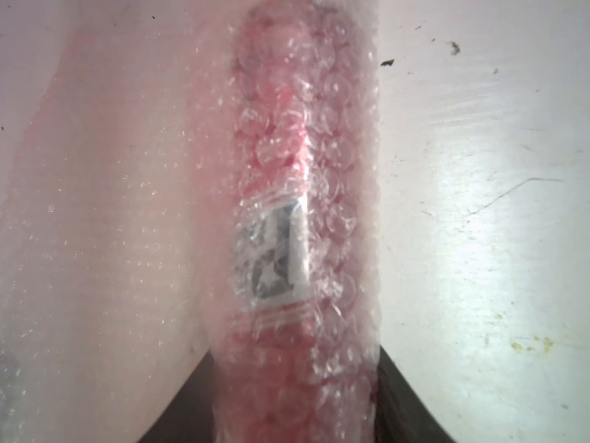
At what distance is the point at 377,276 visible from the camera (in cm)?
11.6

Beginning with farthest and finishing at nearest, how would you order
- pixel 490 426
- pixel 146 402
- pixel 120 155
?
pixel 120 155 → pixel 146 402 → pixel 490 426

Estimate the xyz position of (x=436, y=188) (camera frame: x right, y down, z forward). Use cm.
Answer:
(6.4, -1.4, 11.4)

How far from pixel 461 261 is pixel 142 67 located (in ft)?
0.704

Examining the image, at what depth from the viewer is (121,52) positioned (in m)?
0.169

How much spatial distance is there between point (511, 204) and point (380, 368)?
85 millimetres

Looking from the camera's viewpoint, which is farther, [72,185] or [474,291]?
[72,185]

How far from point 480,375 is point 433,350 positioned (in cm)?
1.9

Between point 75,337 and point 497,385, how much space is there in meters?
0.229

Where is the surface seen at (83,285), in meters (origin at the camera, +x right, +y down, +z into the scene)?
(-0.137, 0.039, 0.158)

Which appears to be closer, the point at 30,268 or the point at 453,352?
the point at 453,352

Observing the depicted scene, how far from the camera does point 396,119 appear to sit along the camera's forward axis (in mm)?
120

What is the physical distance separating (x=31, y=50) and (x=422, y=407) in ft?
1.079

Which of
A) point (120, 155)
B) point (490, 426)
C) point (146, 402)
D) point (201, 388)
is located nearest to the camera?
point (201, 388)

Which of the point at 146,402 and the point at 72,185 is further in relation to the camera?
the point at 72,185

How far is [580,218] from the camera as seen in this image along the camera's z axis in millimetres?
100

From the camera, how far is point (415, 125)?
11.8cm

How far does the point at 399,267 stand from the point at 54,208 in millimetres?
227

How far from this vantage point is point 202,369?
7.8cm

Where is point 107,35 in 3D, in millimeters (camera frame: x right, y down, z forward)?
(-135, -126, 174)

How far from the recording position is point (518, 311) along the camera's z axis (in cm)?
10.3

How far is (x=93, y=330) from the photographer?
153 millimetres

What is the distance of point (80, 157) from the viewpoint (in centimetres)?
16.9
